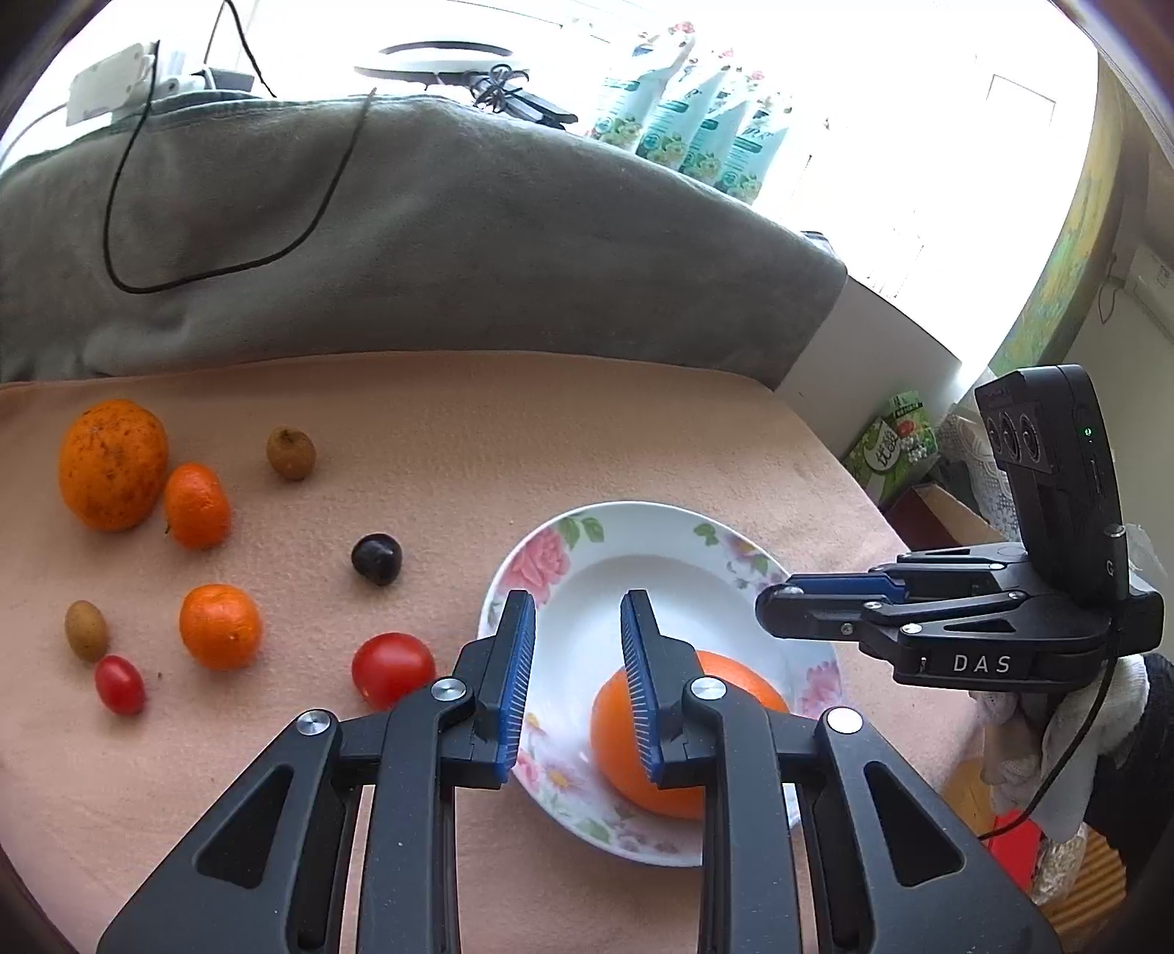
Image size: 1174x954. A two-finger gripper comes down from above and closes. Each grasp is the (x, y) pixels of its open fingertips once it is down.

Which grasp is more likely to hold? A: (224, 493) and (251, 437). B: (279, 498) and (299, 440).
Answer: B

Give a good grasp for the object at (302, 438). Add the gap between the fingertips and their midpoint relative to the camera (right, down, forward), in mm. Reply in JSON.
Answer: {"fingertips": [[256, 466], [331, 470]], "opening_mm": 47, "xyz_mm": [-157, -11, 212]}

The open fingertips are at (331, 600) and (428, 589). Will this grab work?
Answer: No

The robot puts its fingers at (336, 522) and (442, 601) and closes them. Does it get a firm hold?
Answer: Yes

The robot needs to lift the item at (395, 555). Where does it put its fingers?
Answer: [[330, 567], [423, 562]]

